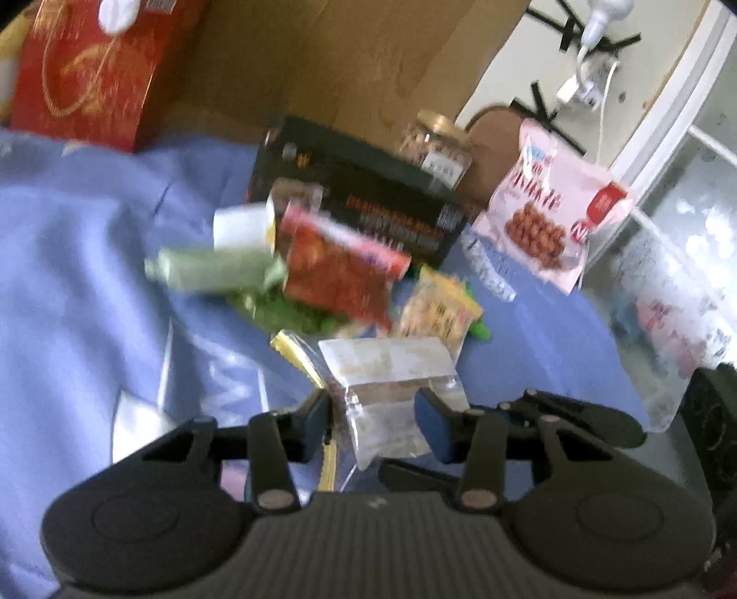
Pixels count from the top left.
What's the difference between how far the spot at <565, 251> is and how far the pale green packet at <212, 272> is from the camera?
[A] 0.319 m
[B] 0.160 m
A
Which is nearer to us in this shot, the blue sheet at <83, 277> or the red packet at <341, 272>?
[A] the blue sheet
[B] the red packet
A
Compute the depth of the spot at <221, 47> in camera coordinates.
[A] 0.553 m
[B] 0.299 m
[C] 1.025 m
B
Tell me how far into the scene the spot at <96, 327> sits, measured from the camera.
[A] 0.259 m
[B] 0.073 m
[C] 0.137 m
C
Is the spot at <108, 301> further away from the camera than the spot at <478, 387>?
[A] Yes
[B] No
B
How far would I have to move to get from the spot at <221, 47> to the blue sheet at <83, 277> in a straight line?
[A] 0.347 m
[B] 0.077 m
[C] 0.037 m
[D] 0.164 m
A
